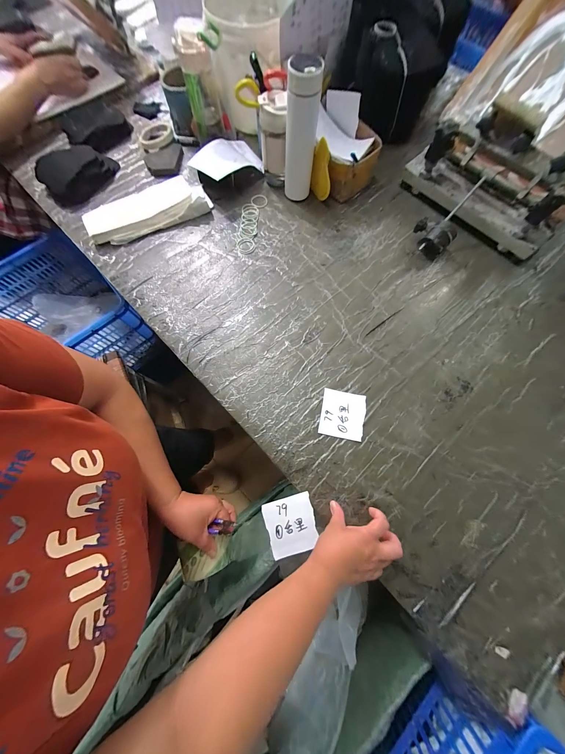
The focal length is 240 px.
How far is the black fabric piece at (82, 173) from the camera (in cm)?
63.7
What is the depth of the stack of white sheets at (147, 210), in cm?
60.3
